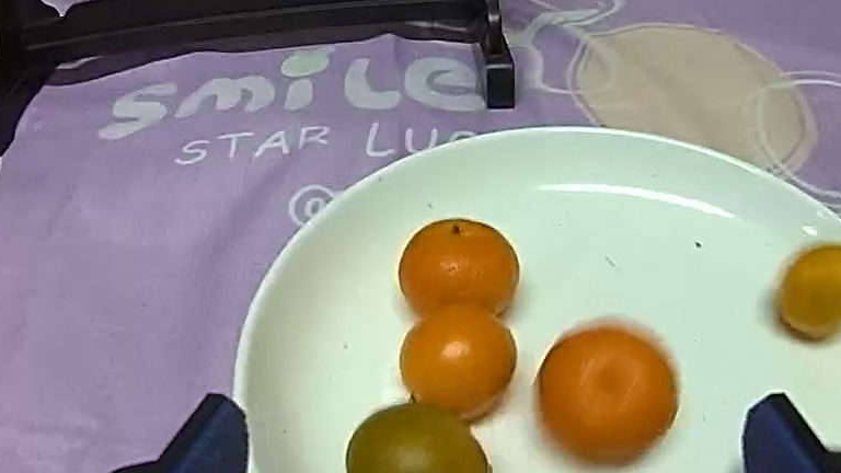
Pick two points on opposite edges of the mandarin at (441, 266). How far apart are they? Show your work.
True size ≈ 4.4 cm
Endpoints: (399, 266), (518, 266)
Size in pixels = 518 - 399 = 119 px
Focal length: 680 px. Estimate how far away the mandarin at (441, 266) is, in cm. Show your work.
Depth = focal length · true size / size in pixels = 680 · 4.4 / 119 = 25.1 cm
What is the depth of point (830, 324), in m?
0.238
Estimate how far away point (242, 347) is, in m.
0.210
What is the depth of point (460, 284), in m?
0.236
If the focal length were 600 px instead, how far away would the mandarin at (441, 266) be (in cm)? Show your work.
Depth = focal length · true size / size in pixels = 600 · 4.4 / 119 = 22.2 cm
